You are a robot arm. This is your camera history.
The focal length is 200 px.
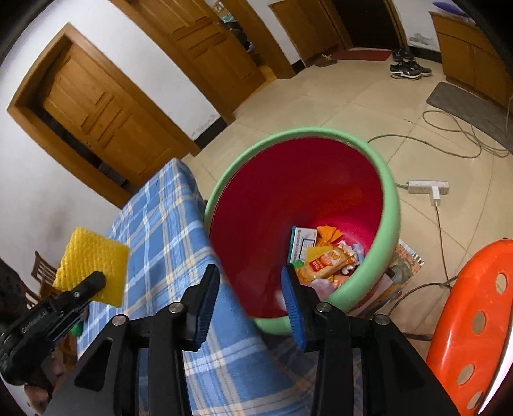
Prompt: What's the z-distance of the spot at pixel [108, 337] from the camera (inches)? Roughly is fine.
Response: 2 inches

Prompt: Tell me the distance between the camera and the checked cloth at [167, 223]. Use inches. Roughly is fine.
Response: 11 inches

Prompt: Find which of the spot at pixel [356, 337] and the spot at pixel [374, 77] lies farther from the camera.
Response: the spot at pixel [374, 77]

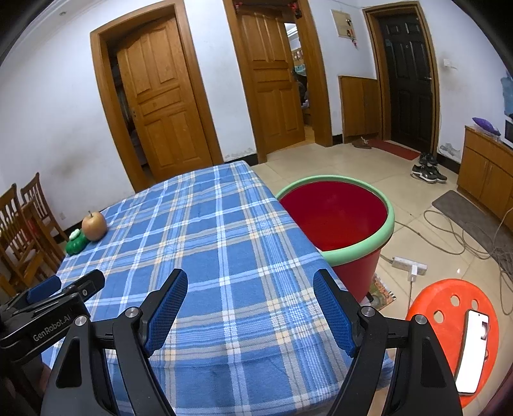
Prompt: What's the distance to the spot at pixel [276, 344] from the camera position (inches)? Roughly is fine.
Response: 6 inches

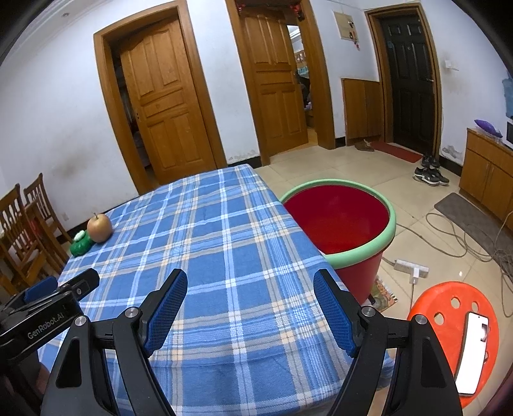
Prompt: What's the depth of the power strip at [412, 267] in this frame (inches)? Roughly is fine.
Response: 26 inches

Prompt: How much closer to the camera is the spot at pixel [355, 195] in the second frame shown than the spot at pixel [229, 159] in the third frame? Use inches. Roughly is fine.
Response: 61 inches

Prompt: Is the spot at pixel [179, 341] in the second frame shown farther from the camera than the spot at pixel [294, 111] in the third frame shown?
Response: nope

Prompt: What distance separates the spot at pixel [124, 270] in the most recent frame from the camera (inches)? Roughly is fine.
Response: 11 inches

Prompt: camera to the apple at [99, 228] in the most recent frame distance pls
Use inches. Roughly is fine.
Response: 14 inches

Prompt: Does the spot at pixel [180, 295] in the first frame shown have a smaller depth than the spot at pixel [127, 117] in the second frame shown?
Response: yep

